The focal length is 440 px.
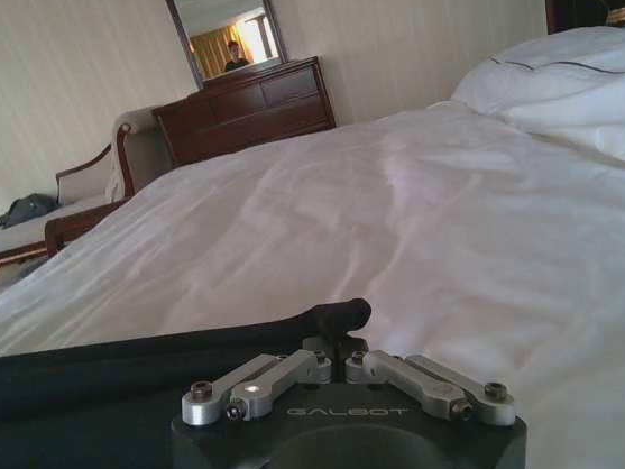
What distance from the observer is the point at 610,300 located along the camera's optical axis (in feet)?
1.03

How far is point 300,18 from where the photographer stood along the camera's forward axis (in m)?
3.12

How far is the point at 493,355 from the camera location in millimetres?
300

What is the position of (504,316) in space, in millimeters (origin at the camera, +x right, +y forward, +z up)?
(146, 331, -63)

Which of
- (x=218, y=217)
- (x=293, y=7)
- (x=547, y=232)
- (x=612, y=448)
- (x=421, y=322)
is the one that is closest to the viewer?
(x=612, y=448)

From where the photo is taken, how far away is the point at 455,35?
3.10 metres

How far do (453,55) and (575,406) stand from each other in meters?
3.33

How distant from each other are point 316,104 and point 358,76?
1.893 ft

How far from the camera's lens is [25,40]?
3271 millimetres

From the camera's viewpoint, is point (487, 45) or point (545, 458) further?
point (487, 45)

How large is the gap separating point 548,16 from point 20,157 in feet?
13.49

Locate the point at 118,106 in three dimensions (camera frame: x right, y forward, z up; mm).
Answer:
(-1508, 3406, 998)

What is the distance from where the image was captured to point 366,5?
3.07 m

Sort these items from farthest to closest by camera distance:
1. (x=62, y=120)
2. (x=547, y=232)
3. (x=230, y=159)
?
(x=62, y=120)
(x=230, y=159)
(x=547, y=232)

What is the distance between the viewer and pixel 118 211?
3.897 ft

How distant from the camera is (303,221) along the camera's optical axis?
0.63m

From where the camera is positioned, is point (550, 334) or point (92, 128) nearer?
point (550, 334)

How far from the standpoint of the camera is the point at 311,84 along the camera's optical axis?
283.2cm

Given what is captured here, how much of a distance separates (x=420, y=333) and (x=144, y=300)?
34.9 centimetres

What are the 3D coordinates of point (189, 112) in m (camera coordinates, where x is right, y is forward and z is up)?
(-0.827, 2.946, 0.814)

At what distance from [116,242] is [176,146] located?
2.33 meters

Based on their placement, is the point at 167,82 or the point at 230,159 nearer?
the point at 230,159

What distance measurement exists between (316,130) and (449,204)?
8.209ft
